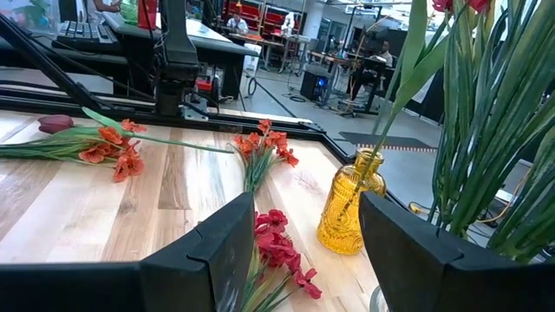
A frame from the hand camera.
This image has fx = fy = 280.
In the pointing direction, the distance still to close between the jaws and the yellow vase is 19.6 centimeters.
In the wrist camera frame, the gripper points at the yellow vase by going down.
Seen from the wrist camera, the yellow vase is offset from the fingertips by 6.0 centimeters to the right.
